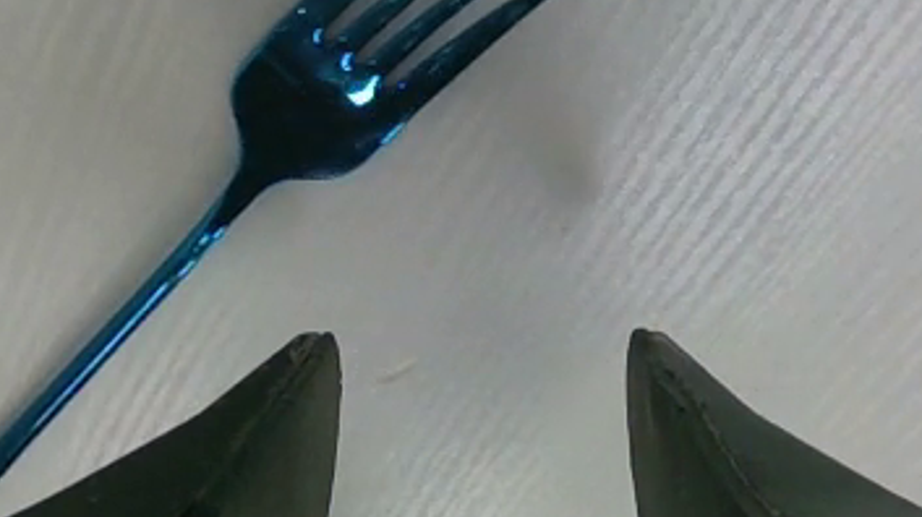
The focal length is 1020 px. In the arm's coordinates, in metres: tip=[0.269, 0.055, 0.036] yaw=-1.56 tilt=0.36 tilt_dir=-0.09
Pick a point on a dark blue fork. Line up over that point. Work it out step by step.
Dark blue fork: at (322, 95)
Spot straight below the gripper: (475, 270)
Gap right in the picture ≈ -0.023 m
Gap up in the picture ≈ 0.032 m
Picture right, in the arm's axes = (cos(yaw), sin(yaw)) = (cos(-1.56), sin(-1.56)) = (0.011, -1.000)
Picture up, in the arm's axes = (-sin(yaw), cos(yaw)) = (1.000, 0.011)
Move = gap right × picture right + gap up × picture up = -0.023 × (0.011, -1.000) + 0.032 × (1.000, 0.011) = (0.032, 0.023) m
Goal = tip + move = (0.269, 0.055) + (0.032, 0.023) = (0.301, 0.078) m
Distance to move = √(0.032² + 0.023²) = 0.039 m
Already lined up (within 0.02 m)? 0.039 ≥ 0.02, so no
